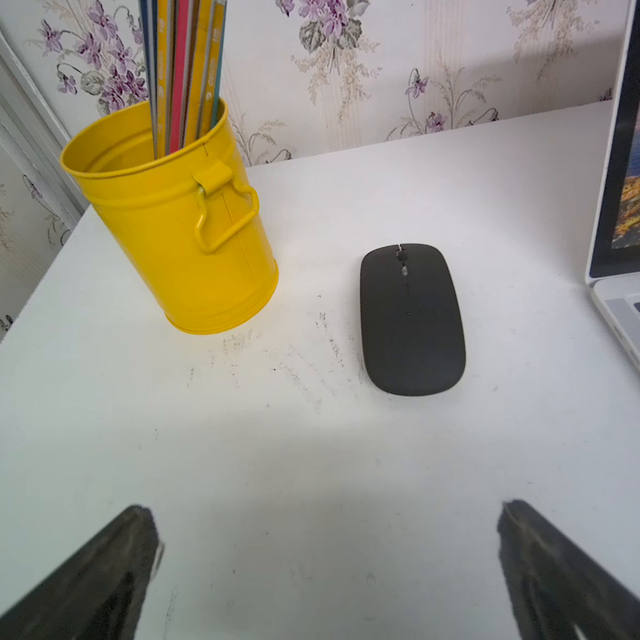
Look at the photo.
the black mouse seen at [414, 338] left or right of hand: right
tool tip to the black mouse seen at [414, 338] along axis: 108 millimetres
